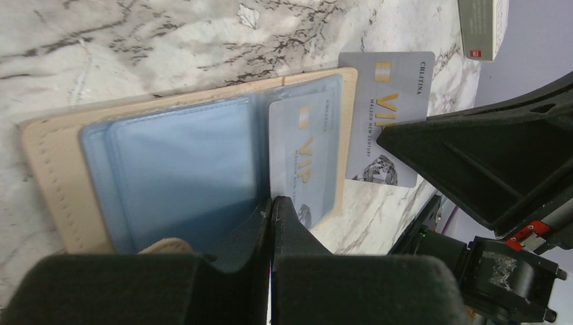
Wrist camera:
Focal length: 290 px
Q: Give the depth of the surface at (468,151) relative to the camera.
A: 16.1 centimeters
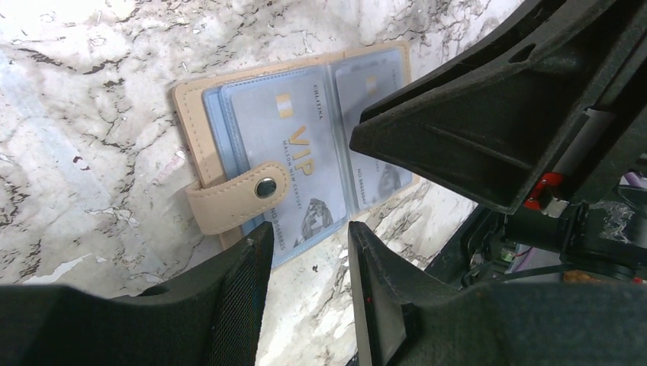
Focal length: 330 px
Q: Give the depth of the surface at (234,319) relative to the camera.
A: 8.5 centimeters
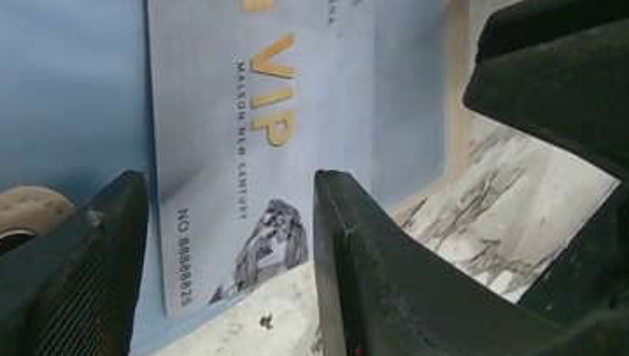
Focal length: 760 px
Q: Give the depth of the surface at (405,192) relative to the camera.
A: 22.6 centimeters
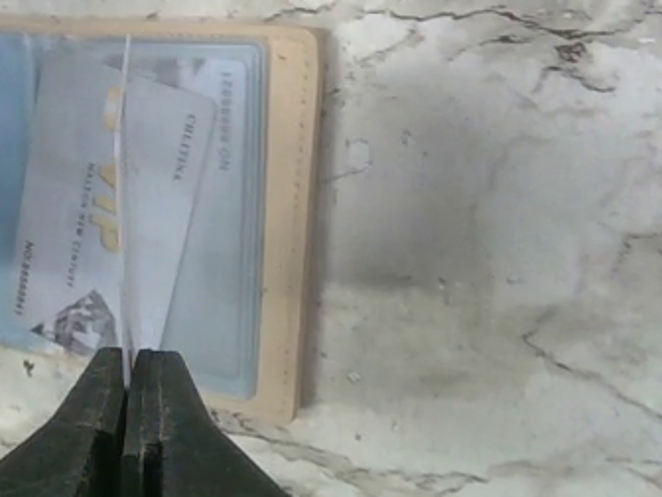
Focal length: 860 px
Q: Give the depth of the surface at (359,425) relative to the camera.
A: 23.3 centimeters
